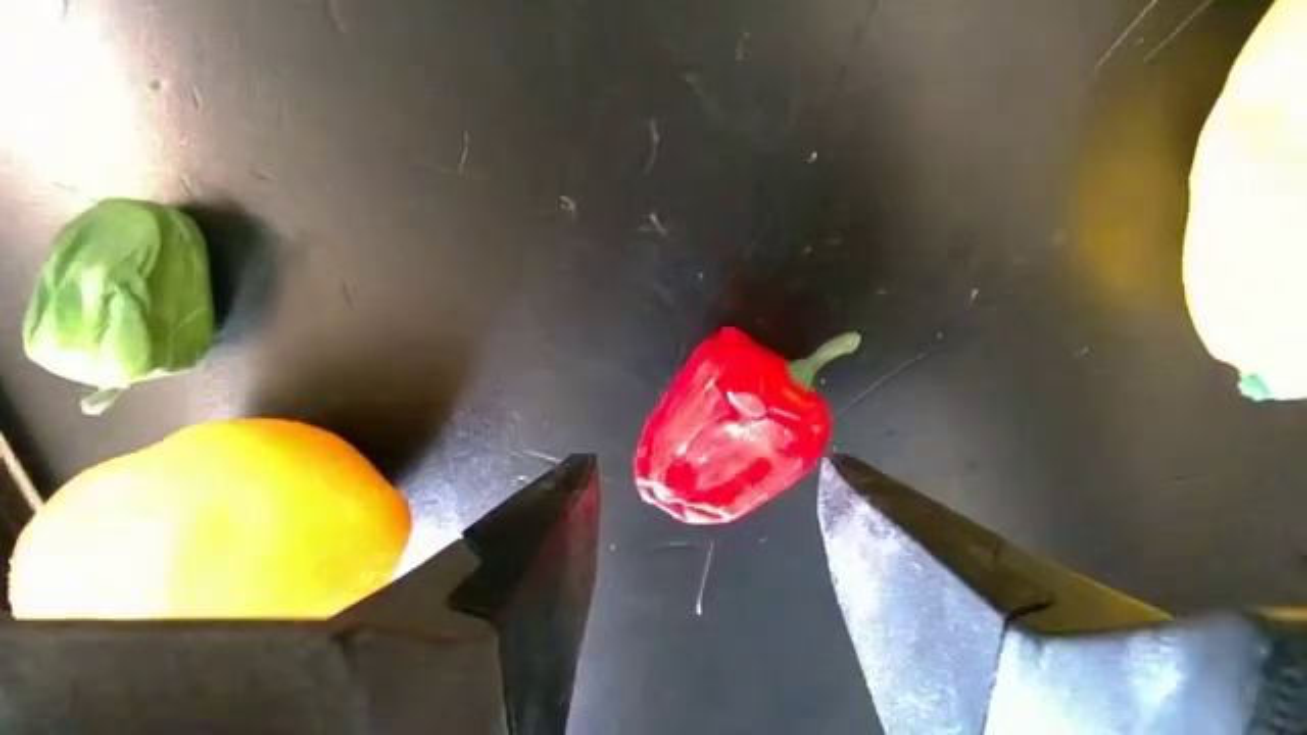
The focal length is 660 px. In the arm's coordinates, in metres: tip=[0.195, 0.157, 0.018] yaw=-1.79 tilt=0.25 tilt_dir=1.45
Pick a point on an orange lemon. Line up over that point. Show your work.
Orange lemon: pixel (205, 517)
Where the gripper would land: (719, 488)
Offset right in the picture ≈ -0.085 m
Offset up in the picture ≈ -0.006 m
Picture right, in the arm's axes = (cos(yaw), sin(yaw)) = (cos(-1.79), sin(-1.79)) = (-0.217, -0.976)
Picture up, in the arm's axes = (-sin(yaw), cos(yaw)) = (0.976, -0.217)
Move = offset right × picture right + offset up × picture up = -0.085 × (-0.217, -0.976) + (-0.006) × (0.976, -0.217) = (0.013, 0.084) m
Target = tip + move = (0.195, 0.157) + (0.013, 0.084) = (0.208, 0.241) m
Length of the move = √(0.013² + 0.084²) = 0.085 m
Lined up already (within 0.02 m)? 0.085 ≥ 0.02, so no
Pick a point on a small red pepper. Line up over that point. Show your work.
Small red pepper: pixel (730, 433)
Where the gripper would land: (719, 488)
Offset right in the picture ≈ 0.002 m
Offset up in the picture ≈ 0.012 m
Picture right, in the arm's axes = (cos(yaw), sin(yaw)) = (cos(-1.79), sin(-1.79)) = (-0.217, -0.976)
Picture up, in the arm's axes = (-sin(yaw), cos(yaw)) = (0.976, -0.217)
Move = offset right × picture right + offset up × picture up = 0.002 × (-0.217, -0.976) + 0.012 × (0.976, -0.217) = (0.011, -0.005) m
Target = tip + move = (0.195, 0.157) + (0.011, -0.005) = (0.206, 0.152) m
Length of the move = √(0.011² + (-0.005)²) = 0.012 m
Lined up already (within 0.02 m)? 0.012 < 0.02, so yes
